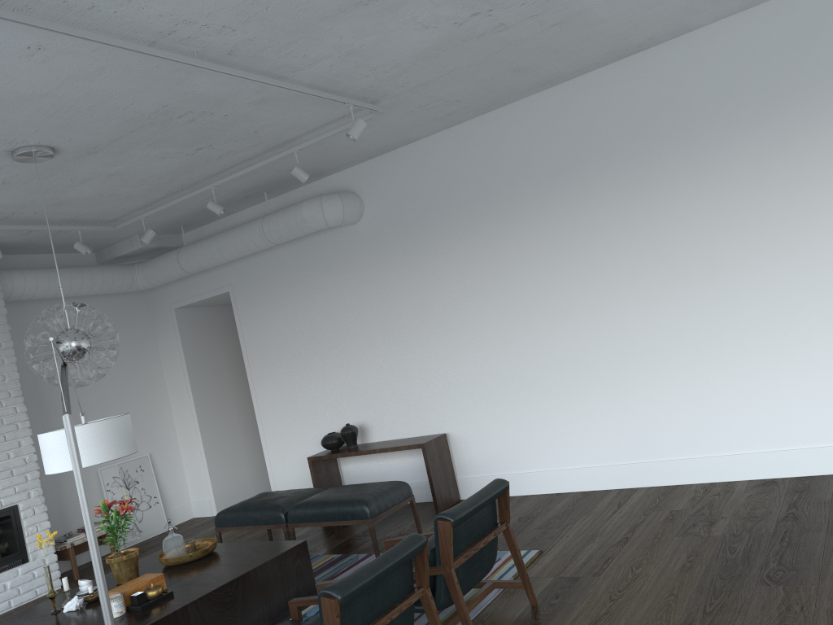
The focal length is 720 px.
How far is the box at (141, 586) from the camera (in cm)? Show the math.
Edges: (110, 595), (162, 573)
True size: about 32.3 cm
Apparent size = sqrt((162 - 110)^2 + (595 - 573)^2) = 56 px
Distance from the camera = focal length * true size / apparent size = 720 * 32.3 / 56 = 415.3 cm
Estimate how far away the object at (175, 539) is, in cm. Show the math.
Edges: (167, 521), (172, 557)
True size: about 24.8 cm
Apparent size = sqrt((172 - 167)^2 + (557 - 521)^2) = 36 px
Distance from the camera = focal length * true size / apparent size = 720 * 24.8 / 36 = 496.0 cm
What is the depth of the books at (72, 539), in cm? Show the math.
Edges: (55, 543), (86, 536)
True size: about 30.1 cm
Apparent size = sqrt((86 - 55)^2 + (543 - 536)^2) = 32 px
Distance from the camera = focal length * true size / apparent size = 720 * 30.1 / 32 = 677.2 cm
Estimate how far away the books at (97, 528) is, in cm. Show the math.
Edges: (76, 530), (103, 527)
True size: about 26.6 cm
Apparent size = sqrt((103 - 76)^2 + (530 - 527)^2) = 27 px
Distance from the camera = focal length * true size / apparent size = 720 * 26.6 / 27 = 709.3 cm
